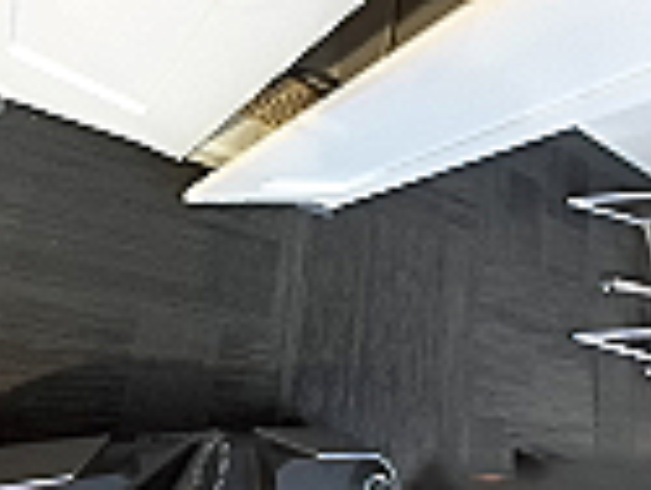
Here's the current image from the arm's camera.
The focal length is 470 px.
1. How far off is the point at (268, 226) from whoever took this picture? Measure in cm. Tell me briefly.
It's 103 cm away.
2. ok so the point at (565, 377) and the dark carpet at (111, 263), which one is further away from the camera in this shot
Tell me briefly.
The point at (565, 377), I'd say.
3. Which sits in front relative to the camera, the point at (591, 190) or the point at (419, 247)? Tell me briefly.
The point at (419, 247) is closer to the camera.
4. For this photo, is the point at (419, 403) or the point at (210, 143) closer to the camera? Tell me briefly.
The point at (210, 143), by the look of it.
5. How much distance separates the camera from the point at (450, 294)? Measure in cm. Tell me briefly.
Somewhere near 136 cm.
